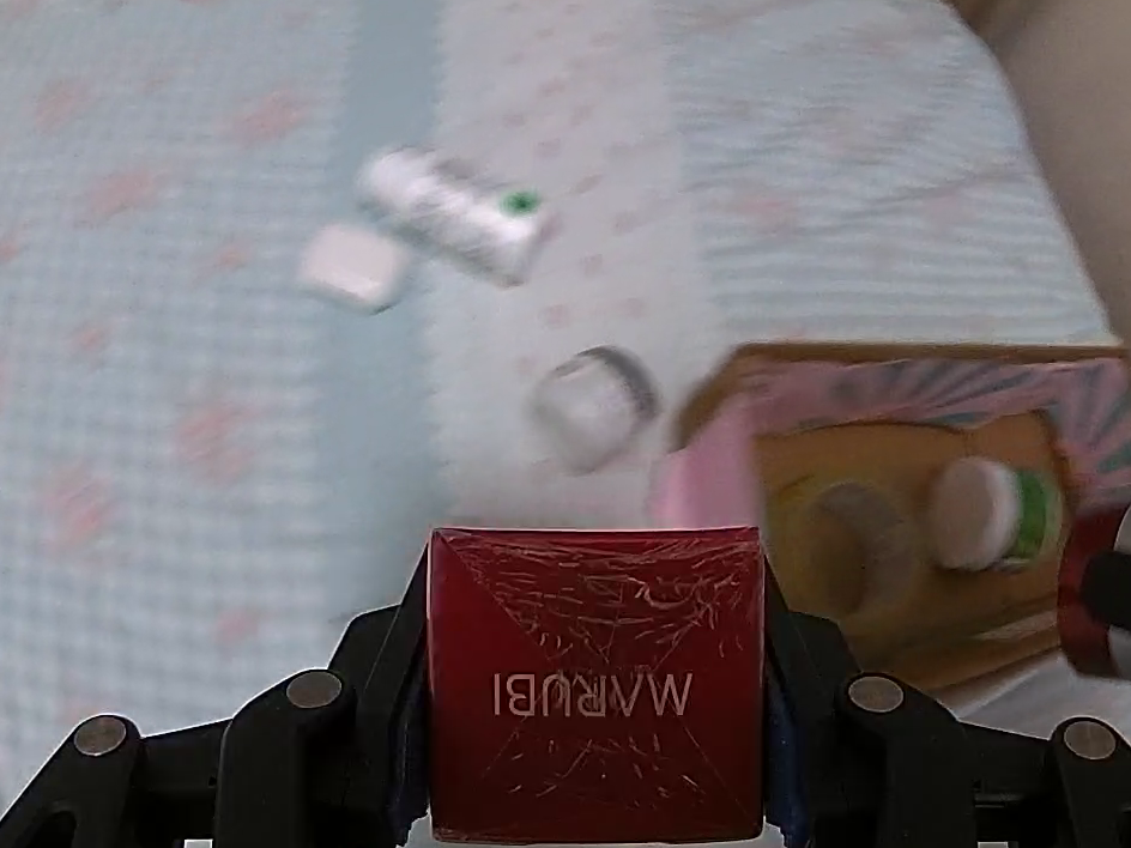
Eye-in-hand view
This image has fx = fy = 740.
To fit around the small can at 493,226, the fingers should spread 48 mm.
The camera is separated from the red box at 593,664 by 83 mm.
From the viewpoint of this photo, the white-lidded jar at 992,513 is 370 mm away.
